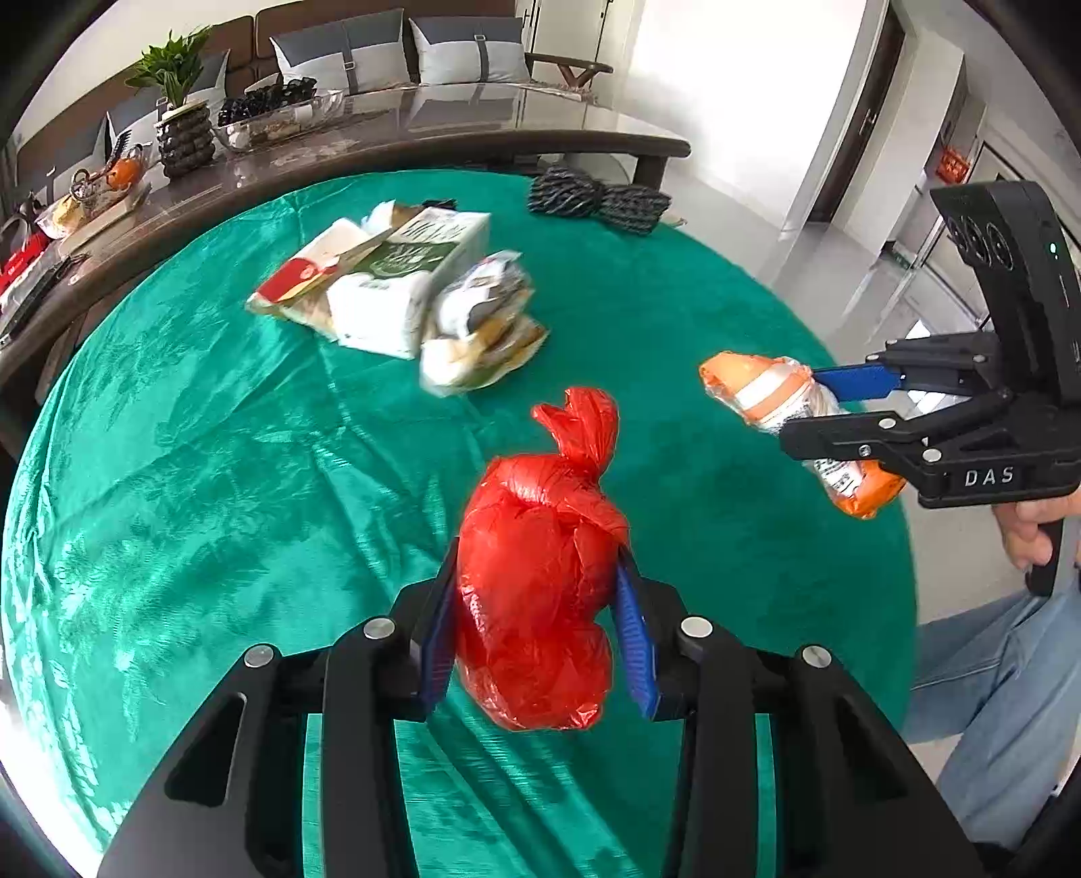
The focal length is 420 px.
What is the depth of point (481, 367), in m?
0.188
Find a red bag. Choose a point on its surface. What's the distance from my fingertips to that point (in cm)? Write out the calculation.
Where the fingertips would meet: pixel (539, 560), depth ≈ 13.1 cm
Red bag: pixel (542, 535), depth ≈ 10.5 cm
Forward = object depth − fingertip depth = 10.5 − 13.1 = -2.6 cm
Right of the fingertips ≈ 0.1 cm
Down from the fingertips ≈ -1.4 cm
Total distance = √(forward² + right² + down²) = √((-2.6)² + 0.1² + (-1.4)²) = 3.0 cm
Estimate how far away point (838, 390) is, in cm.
17.0
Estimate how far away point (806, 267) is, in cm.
159.3
